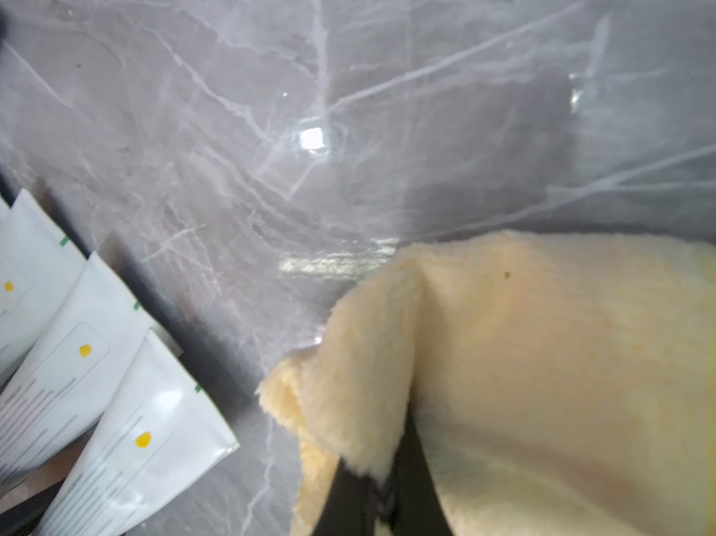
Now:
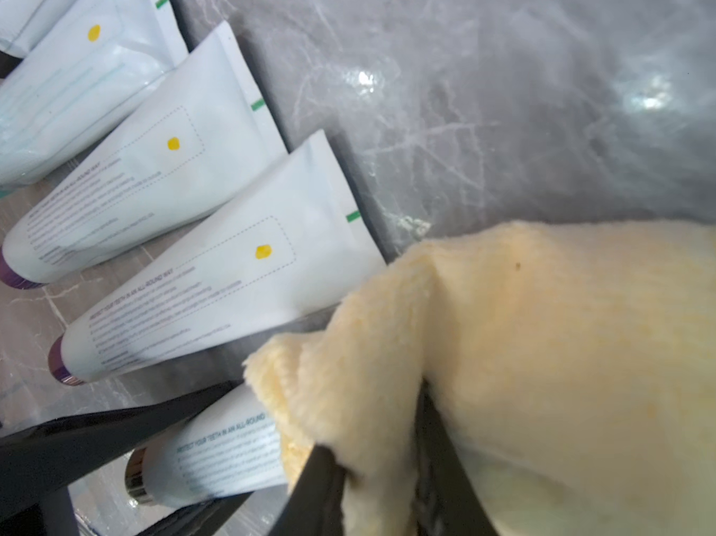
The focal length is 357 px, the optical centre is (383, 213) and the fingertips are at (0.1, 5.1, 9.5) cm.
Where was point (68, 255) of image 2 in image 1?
out of view
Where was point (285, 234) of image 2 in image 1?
[96, 332]
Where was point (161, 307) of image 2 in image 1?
[21, 419]
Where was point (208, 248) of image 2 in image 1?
[42, 360]
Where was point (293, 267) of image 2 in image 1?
[111, 356]
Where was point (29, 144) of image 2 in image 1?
out of view
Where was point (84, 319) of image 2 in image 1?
out of view
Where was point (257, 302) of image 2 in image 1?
[92, 390]
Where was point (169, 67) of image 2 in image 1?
out of view
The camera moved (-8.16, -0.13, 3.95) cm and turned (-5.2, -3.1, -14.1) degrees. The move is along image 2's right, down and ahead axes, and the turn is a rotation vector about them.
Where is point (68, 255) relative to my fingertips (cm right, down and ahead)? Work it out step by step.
Same point in image 1: out of view, so can't triangulate
Depth by eye: about 15.4 cm
Right of the camera: about -13.7 cm
Down from the camera: about 1.7 cm
From the fingertips = (right, down, depth) - fingertips = (-13.7, 1.7, 15.4) - (0.1, 5.1, 9.5) = (-13.8, -3.4, 5.9) cm
Between the fingers? no
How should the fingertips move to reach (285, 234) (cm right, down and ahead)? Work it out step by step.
Same point in image 1: (96, 332)
Lens distortion: small
Corrected for the turn = (96, 332) rotated by (5.2, 3.1, 14.1) degrees = (116, 227)
Shift in x = 116 - 285 = -169 px
Pixels from centre = 116 - 383 = -267 px
Depth = (focal length * move right - pixels from centre * move ahead) / shift = (357 * (-8.16) - (-267) * 3.95) / (-169) = (-2913.12 - (-1054.65)) / (-169) = -1858.47 / (-169) = 11.0 cm
Right of the camera = (x - centre x) * depth / focal length = (285 - 383) * 11.0 / 357 = -3.0 cm
Down from the camera = (y - centre y) * depth / focal length = (234 - 213) * 11.0 / 357 = 0.6 cm
From the fingertips = (right, down, depth) - fingertips = (-3.0, 0.6, 11.0) - (0.1, 5.1, 9.5) = (-3.1, -4.5, 1.5) cm
Between the fingers? no
